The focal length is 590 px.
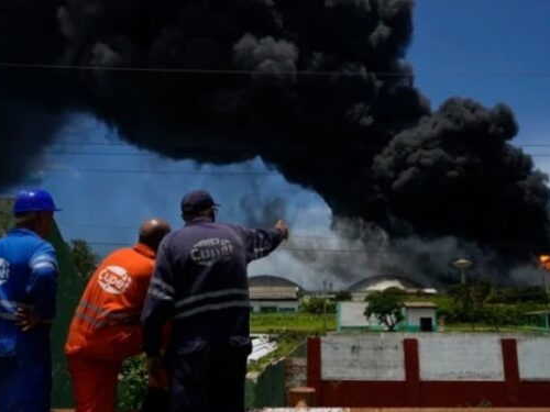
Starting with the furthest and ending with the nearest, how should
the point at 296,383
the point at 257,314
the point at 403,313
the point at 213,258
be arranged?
the point at 257,314 → the point at 403,313 → the point at 296,383 → the point at 213,258

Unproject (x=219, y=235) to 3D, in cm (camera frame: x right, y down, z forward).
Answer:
(-25, 14, 276)

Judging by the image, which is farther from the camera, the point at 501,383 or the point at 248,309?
the point at 501,383

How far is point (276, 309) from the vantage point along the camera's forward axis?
66.3 m

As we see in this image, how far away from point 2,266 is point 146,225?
667 mm

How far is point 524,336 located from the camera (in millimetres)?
21049

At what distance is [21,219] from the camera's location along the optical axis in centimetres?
299

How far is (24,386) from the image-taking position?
2667mm

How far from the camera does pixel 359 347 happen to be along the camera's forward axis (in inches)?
839

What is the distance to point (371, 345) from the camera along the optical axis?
21.4 m

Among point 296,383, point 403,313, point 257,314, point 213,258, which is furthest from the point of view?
point 257,314

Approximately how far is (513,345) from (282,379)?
9.18 m

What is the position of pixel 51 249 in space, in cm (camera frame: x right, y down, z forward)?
(-104, 21, 285)

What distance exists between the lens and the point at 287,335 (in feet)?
94.6

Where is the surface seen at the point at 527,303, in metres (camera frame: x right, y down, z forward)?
(22.33, 8.67, 51.21)

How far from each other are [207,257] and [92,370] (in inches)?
29.7

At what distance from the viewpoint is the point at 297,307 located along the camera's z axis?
67.4 metres

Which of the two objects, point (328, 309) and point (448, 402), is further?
point (328, 309)

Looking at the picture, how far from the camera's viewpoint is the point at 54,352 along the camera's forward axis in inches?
181

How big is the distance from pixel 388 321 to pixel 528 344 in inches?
769

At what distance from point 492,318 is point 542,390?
20323 millimetres

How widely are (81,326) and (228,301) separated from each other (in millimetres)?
687

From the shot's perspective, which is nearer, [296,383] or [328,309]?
[296,383]
